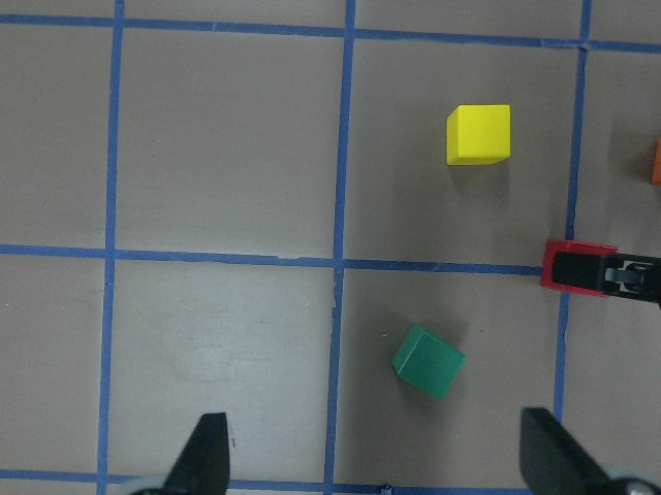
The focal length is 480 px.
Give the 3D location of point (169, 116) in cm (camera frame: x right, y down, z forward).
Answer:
(-17.0, -13.9, 49.7)

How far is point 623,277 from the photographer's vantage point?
0.353 m

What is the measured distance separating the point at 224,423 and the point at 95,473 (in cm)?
46.4

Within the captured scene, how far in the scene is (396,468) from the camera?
1.671 ft

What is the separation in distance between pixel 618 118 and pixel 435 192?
207 millimetres

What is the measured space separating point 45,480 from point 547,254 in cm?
58.1

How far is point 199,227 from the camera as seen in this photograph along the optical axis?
1.644 ft

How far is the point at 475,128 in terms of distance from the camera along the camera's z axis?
453 mm

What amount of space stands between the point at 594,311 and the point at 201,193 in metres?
0.432

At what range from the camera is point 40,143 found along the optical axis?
497 mm

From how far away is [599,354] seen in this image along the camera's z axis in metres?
0.508

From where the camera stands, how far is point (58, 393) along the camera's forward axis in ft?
1.655

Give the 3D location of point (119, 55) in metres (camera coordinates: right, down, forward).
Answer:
(-0.221, -0.201, 0.495)

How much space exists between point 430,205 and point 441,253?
51mm

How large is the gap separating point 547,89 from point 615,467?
0.410 meters

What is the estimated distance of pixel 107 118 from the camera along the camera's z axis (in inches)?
19.56

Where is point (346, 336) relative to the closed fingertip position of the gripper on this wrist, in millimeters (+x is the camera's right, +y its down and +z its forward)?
(2, 35, 345)

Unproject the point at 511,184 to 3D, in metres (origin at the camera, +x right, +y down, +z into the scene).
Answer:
(0.187, -0.069, 0.502)

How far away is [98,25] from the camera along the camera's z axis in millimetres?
494

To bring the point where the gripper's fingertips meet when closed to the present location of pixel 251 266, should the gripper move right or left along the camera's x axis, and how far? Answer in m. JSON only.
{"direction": "left", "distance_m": 0.098}

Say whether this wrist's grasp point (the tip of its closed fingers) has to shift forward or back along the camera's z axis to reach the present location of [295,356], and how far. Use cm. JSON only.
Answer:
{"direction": "forward", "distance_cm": 34.5}

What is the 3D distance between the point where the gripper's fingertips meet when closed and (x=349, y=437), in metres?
0.376
